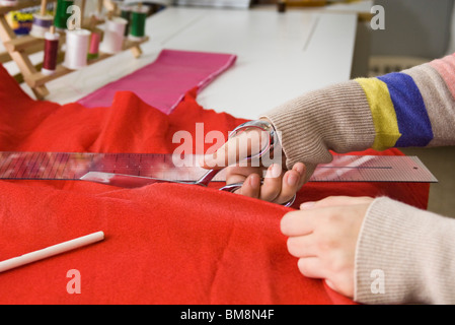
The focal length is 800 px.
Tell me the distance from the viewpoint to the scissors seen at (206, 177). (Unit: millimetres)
819 mm
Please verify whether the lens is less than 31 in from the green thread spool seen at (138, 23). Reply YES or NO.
NO
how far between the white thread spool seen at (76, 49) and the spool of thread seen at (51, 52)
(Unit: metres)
0.04 m
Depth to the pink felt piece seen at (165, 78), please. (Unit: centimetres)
116 cm
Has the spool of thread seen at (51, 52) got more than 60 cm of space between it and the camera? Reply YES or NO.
YES
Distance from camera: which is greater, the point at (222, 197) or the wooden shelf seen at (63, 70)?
the wooden shelf seen at (63, 70)
